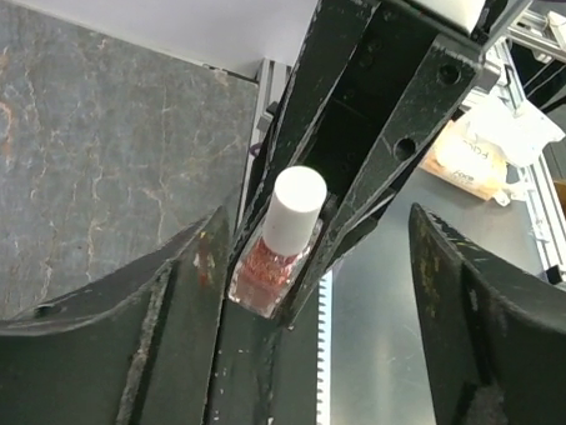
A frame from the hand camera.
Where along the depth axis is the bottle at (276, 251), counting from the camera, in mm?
around 159 millimetres
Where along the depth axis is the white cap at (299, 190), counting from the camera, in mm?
around 142 millimetres
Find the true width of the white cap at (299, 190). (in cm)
around 1.4 centimetres
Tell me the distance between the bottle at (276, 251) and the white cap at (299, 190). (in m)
around 0.028 metres
